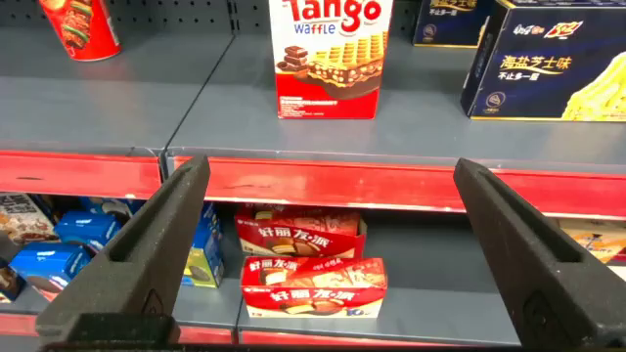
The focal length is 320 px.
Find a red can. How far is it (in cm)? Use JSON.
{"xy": [79, 18], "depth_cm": 39.1}
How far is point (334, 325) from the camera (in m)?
0.57
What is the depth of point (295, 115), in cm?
31.6
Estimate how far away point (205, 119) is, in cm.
32.0
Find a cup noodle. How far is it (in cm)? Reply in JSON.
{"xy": [296, 287], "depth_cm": 50.2}
